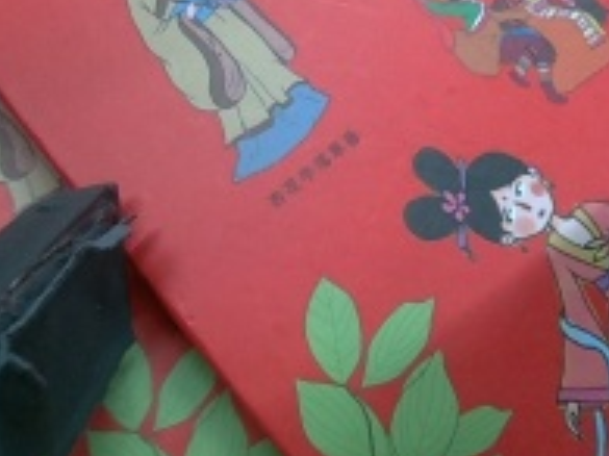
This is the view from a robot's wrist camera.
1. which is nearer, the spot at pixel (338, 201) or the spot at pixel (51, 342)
spot at pixel (51, 342)
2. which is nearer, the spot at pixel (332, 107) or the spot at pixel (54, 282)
spot at pixel (54, 282)
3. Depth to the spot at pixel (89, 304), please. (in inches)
3.1
